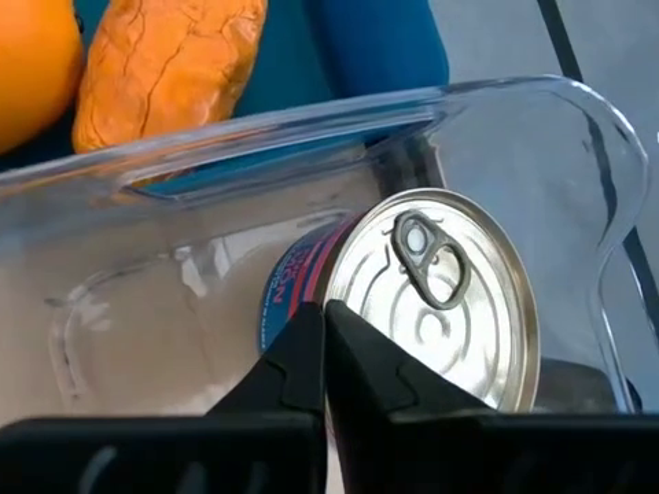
1. The point at column 24, row 54 or the point at column 338, row 198: which one is nearer the camera?
A) the point at column 338, row 198
B) the point at column 24, row 54
B
2. Next: the point at column 420, row 273 or the point at column 357, row 338, which is closer to the camera?
A) the point at column 357, row 338
B) the point at column 420, row 273
A
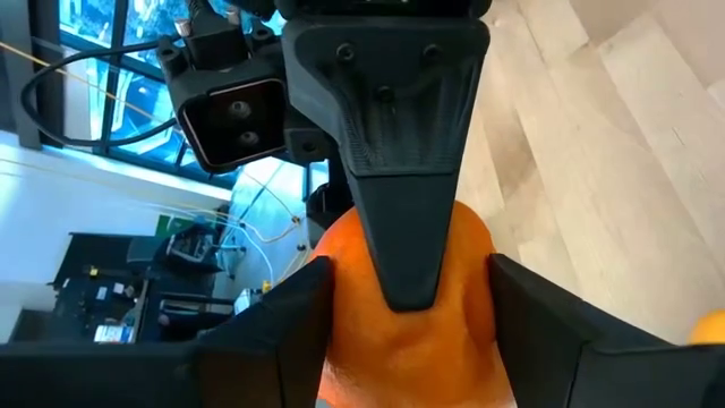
3. The point at column 110, row 254 or the point at column 141, row 194: which one is nearer the camera?
A) the point at column 141, row 194
B) the point at column 110, row 254
B
4. Next: the point at column 135, row 290 or the point at column 241, row 282, which is closer to the camera?
A) the point at column 241, row 282
B) the point at column 135, row 290
B
